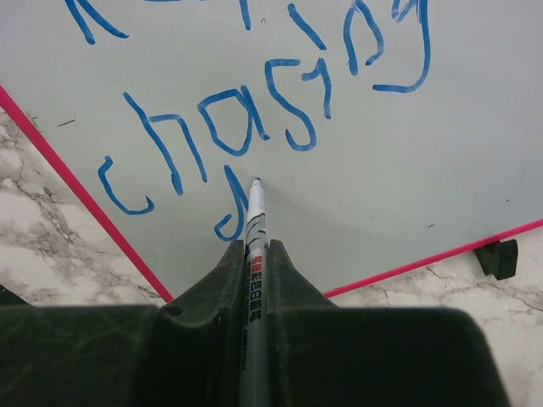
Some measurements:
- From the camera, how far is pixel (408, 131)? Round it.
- Around 0.19 m.
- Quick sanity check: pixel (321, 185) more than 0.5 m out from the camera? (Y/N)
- N.
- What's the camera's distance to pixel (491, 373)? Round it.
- Around 0.03 m.
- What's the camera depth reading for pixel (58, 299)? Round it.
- Around 0.31 m.
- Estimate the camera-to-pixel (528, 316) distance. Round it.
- Around 0.24 m.
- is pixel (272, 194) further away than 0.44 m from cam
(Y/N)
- N.
